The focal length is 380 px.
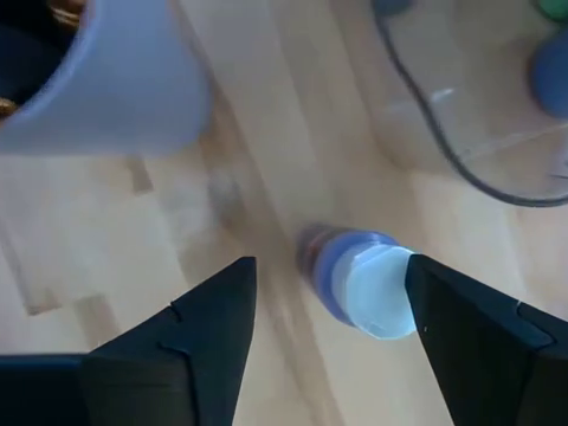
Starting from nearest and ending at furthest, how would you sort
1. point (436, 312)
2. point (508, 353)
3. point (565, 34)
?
1. point (508, 353)
2. point (436, 312)
3. point (565, 34)

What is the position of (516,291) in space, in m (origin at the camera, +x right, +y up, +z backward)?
(0.130, -0.044, -0.206)

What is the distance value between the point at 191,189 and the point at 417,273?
0.141m

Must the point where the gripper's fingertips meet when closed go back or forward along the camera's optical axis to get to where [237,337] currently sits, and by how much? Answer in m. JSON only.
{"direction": "back", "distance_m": 0.023}

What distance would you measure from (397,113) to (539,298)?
0.428ft

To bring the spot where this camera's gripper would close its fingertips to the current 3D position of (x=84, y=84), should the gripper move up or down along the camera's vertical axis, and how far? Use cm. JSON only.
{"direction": "up", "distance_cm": 4.5}

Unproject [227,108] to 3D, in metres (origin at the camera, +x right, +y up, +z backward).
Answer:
(-0.029, 0.055, -0.204)

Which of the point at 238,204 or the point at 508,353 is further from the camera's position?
the point at 238,204

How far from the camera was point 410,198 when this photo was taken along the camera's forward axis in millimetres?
204

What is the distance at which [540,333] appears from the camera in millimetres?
62

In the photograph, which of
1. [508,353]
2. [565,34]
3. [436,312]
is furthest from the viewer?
[565,34]

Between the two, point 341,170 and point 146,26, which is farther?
point 341,170

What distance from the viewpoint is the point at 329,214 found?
20.7 cm

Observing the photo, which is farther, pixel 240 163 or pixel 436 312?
pixel 240 163

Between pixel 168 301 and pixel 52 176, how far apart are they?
9.0 cm

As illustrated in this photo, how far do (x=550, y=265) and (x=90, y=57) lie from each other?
0.233 metres

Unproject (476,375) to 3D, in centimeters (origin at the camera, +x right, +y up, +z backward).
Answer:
(3.7, -3.1, -7.2)

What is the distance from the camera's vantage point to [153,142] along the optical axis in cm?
16.4

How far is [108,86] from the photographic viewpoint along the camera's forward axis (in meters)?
0.092

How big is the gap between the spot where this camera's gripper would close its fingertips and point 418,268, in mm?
22

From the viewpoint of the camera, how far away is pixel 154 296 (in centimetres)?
21.4

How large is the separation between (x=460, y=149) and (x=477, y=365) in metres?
0.155

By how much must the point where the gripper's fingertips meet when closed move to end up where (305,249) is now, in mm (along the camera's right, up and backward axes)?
(-4, -1, -100)

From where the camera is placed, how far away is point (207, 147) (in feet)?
0.676

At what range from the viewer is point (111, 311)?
0.215m

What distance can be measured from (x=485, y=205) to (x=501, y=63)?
0.076 metres

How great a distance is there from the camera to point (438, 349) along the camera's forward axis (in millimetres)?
87
